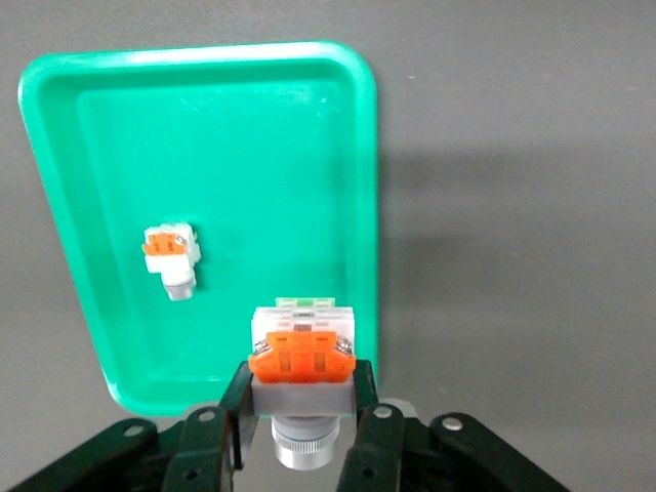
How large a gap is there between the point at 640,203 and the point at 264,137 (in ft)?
1.04

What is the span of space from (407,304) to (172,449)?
29.0cm

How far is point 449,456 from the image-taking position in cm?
10.1

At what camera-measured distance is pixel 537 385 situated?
40.3cm

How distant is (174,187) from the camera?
34.0cm

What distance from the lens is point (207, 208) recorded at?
1.135 ft

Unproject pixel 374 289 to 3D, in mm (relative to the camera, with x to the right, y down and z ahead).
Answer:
(37, 33, 337)

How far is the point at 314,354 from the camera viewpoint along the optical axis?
0.436 feet

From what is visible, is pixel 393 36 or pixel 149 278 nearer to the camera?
pixel 393 36

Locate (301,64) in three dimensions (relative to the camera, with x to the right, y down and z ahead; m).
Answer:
(-0.021, -0.133, 0.282)

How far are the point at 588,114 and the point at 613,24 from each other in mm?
61

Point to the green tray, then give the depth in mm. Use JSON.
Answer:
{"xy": [205, 72], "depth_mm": 292}

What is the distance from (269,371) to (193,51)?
0.25 meters

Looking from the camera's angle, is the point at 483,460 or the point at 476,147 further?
the point at 476,147

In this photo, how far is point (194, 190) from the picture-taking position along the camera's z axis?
340 mm

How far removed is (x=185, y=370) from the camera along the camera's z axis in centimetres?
41.1

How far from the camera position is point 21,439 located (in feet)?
1.51

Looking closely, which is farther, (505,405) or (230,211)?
(505,405)
